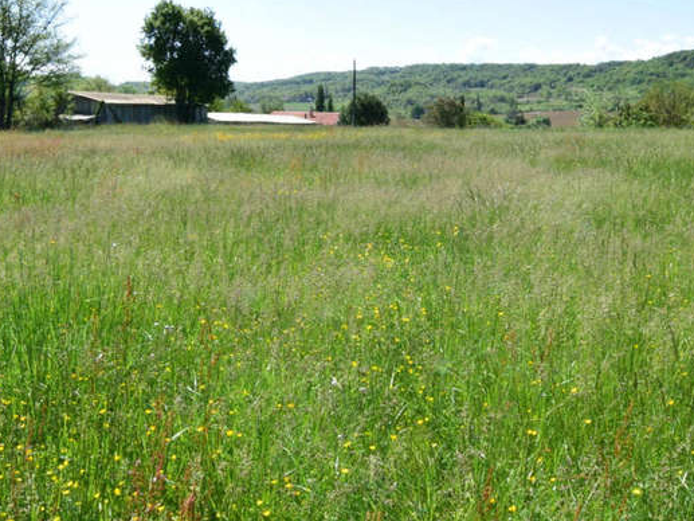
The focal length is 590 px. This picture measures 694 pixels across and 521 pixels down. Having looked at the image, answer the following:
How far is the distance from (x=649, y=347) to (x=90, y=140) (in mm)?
21949

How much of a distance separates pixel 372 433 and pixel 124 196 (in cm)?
669

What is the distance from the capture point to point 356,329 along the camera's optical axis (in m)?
4.36

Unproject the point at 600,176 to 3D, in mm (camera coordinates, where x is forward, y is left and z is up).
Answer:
(11089, -4614, 1672)

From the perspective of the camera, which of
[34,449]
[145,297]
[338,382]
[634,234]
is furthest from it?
[634,234]

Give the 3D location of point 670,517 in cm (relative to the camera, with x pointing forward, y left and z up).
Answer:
(263, -124, -96)

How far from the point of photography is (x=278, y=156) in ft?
50.1

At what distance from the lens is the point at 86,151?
16.5 m

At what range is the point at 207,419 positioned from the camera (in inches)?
120

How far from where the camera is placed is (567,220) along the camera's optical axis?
285 inches

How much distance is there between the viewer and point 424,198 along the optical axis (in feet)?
28.1

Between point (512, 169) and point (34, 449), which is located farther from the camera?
point (512, 169)

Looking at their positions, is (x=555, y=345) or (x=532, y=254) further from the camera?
(x=532, y=254)

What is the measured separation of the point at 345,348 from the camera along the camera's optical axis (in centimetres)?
407

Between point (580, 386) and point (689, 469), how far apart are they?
2.30 ft

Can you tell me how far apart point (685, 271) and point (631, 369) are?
2301 mm

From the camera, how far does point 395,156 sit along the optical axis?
15316 millimetres

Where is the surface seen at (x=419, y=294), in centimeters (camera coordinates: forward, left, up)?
(498, -56, -22)

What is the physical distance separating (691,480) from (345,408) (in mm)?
1572

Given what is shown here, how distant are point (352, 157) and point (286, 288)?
1044 cm

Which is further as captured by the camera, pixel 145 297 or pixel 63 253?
pixel 63 253

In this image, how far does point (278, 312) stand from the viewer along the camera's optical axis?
4553 millimetres

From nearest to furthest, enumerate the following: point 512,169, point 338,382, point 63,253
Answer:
point 338,382, point 63,253, point 512,169
